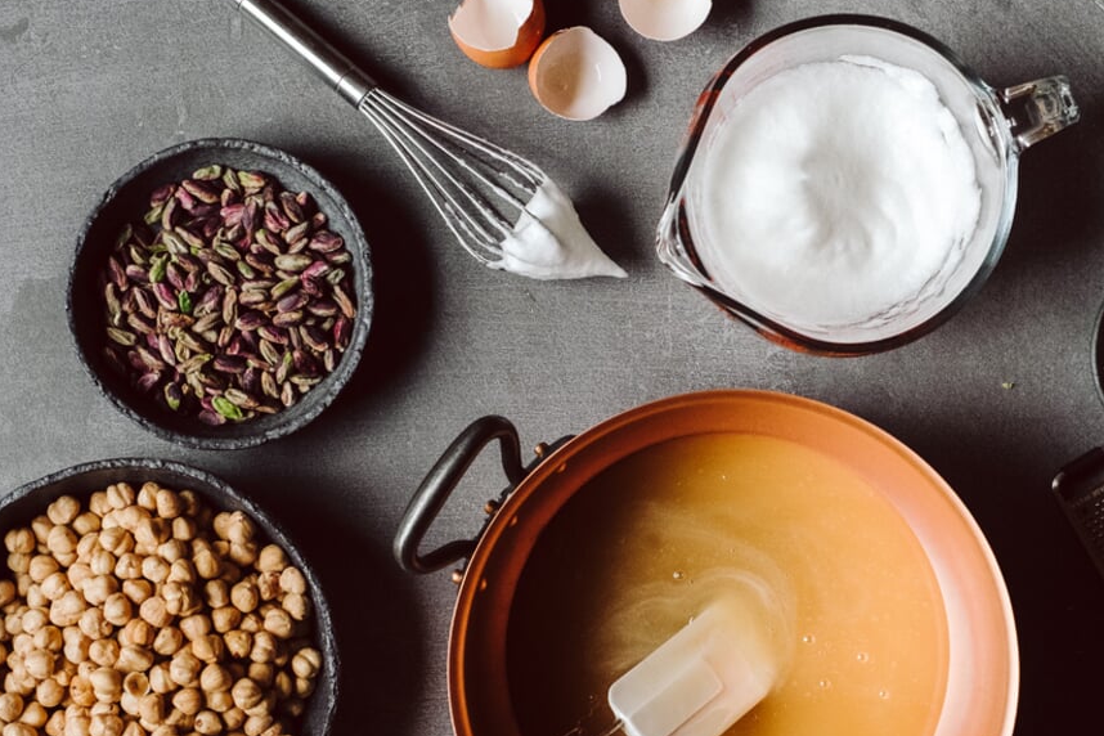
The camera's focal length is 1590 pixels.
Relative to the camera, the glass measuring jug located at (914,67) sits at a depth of 74.9 cm.
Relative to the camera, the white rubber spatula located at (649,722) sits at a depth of 72.9 cm.
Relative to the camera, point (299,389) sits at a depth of 76.3 cm.
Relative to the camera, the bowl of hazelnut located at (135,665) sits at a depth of 75.4 cm.
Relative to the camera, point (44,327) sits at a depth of 80.7 cm.
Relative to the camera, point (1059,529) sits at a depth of 77.9 cm.
